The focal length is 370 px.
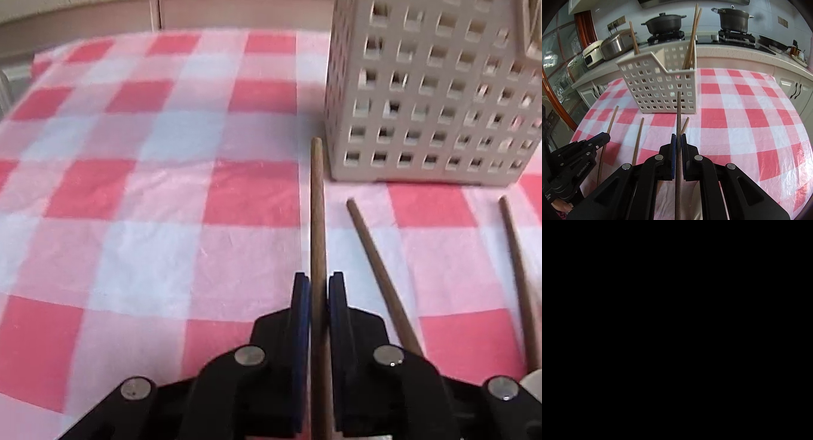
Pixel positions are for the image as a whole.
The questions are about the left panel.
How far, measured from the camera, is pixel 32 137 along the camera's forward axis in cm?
26.9

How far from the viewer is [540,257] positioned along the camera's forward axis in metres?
0.189

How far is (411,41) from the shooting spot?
154mm

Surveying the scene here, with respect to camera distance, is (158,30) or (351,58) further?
(158,30)

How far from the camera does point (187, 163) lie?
0.245 m

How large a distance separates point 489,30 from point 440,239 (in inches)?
4.84

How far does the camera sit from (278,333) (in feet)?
0.295

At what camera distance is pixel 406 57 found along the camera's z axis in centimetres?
16.3

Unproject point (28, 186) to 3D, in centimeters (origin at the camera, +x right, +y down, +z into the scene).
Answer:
(-18.0, -2.1, 22.9)

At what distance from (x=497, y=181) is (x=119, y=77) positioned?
1.152ft

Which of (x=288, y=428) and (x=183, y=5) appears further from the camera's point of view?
(x=183, y=5)

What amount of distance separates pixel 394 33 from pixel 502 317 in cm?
15.9

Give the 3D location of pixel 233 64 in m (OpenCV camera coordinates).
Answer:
(-0.041, -0.153, 0.343)

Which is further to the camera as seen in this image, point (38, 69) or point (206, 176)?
point (38, 69)

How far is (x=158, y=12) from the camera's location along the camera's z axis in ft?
1.276

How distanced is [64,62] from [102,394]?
38.9 centimetres

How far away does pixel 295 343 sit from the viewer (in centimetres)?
8.4
